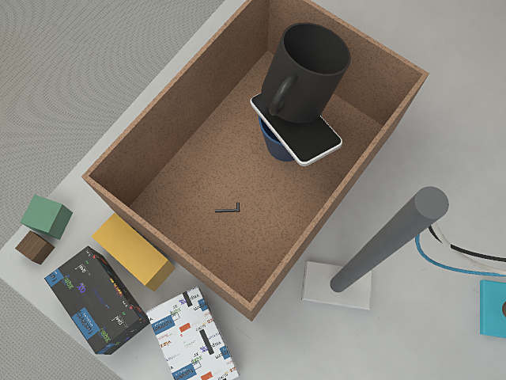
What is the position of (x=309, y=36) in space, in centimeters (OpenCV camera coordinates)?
(7.4, -20.2, 65.0)

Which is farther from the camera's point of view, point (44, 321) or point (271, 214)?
point (44, 321)

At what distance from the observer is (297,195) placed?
766mm

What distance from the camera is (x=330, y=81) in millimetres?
603

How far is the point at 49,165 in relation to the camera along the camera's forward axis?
5.818ft

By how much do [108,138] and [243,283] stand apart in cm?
32.1

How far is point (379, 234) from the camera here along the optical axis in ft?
1.407

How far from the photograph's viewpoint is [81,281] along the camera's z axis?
0.655m

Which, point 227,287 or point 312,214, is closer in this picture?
point 227,287

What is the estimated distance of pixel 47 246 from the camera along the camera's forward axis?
2.370 feet

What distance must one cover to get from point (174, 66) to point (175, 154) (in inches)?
6.50

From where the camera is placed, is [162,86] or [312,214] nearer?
[312,214]

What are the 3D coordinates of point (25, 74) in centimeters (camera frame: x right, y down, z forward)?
(-86.9, -44.3, 189.3)

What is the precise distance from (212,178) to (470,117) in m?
0.435

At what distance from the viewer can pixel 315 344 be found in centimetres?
69.8

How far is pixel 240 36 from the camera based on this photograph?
0.724 meters

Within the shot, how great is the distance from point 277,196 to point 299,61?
206mm
